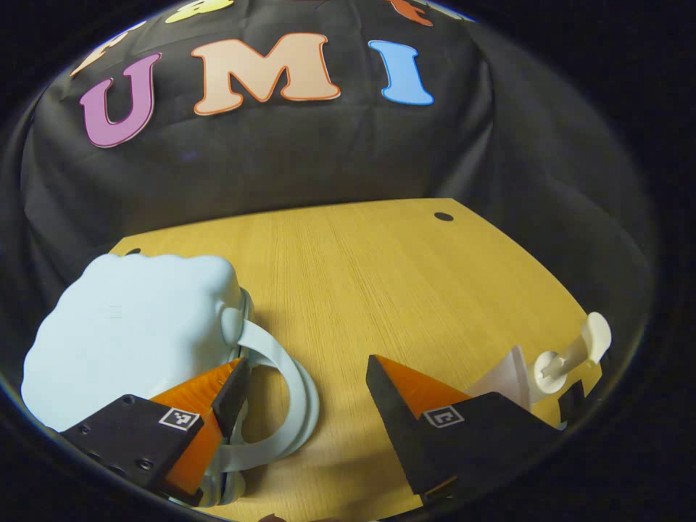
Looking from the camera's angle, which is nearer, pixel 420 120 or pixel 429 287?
pixel 429 287

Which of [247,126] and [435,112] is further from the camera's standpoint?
[435,112]

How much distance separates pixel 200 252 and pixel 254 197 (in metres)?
0.226

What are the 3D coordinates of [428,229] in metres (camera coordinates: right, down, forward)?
(0.196, -0.085, 0.530)

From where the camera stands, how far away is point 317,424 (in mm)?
181

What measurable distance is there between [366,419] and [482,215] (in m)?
0.795

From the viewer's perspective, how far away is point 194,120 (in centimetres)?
35.4

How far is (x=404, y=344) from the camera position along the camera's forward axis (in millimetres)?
279

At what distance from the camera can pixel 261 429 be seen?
0.163 metres

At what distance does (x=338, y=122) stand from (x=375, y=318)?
0.504m

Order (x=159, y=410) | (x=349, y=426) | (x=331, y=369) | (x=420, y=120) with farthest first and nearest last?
(x=420, y=120) → (x=331, y=369) → (x=349, y=426) → (x=159, y=410)

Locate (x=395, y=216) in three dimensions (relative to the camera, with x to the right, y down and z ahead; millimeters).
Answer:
(124, -129, 579)

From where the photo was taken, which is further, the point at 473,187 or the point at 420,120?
the point at 473,187

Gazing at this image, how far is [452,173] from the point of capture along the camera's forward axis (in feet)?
2.193

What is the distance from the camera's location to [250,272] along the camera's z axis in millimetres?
384

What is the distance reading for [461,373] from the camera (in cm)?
23.9

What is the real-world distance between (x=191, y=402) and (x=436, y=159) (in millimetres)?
768

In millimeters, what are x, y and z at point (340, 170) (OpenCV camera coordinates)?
(-12, -272, 577)

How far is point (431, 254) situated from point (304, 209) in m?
0.362

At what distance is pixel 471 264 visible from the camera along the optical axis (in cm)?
42.3

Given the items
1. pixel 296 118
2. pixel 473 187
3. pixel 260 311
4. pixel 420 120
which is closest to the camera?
pixel 260 311

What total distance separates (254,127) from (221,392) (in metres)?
0.568

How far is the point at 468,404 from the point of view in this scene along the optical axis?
0.239 ft
